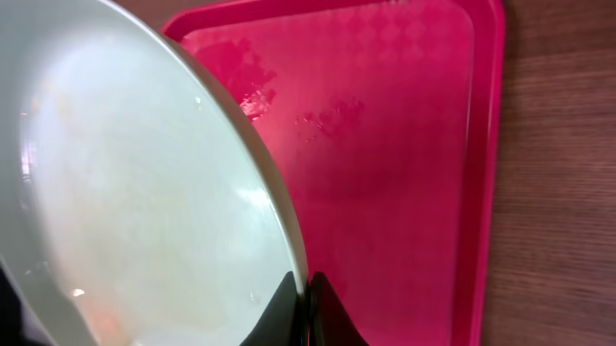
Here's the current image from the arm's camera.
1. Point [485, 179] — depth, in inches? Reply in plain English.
Point [485, 179] appears at a camera distance of 7.6 in.
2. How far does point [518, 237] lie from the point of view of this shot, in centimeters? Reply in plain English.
Relative to the camera, point [518, 237] sits at a depth of 19.9 cm.
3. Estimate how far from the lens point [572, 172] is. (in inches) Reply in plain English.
Measured from the camera, point [572, 172] is 7.4 in away.
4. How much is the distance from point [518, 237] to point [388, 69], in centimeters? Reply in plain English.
As the crow flies, point [518, 237] to point [388, 69] is 14.3 cm.
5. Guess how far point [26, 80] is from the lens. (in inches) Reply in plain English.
In this image, the depth of point [26, 80] is roughly 4.7 in.
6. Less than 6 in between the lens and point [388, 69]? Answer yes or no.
No
